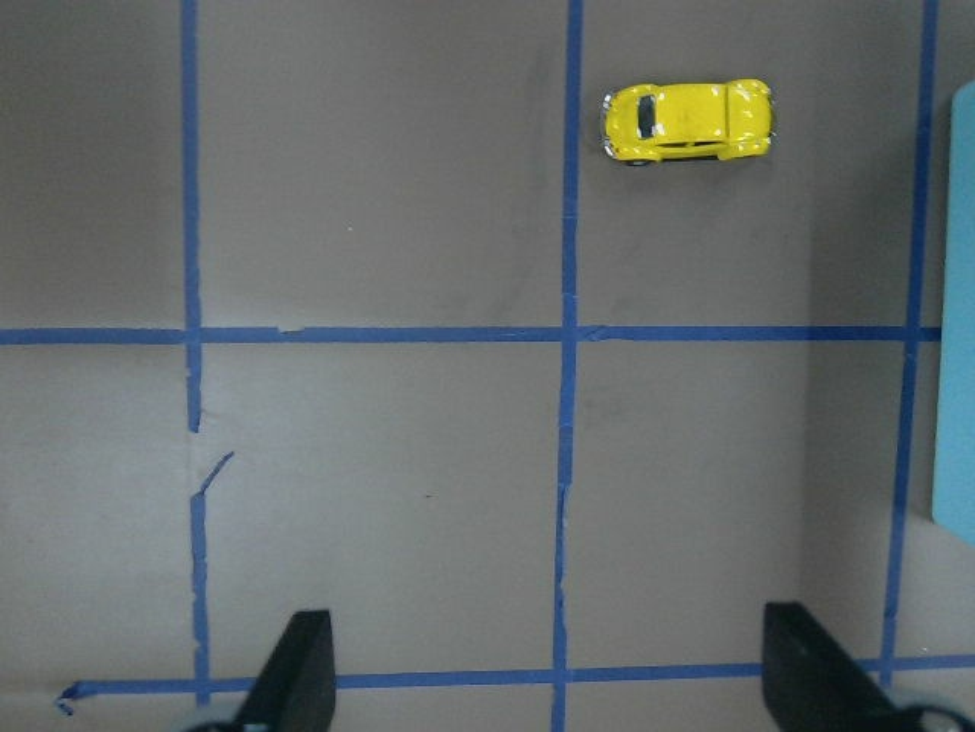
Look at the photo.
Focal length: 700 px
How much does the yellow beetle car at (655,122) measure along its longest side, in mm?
109mm.
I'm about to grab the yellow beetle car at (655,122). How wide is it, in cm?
4cm.
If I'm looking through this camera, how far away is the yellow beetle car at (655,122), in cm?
44cm.
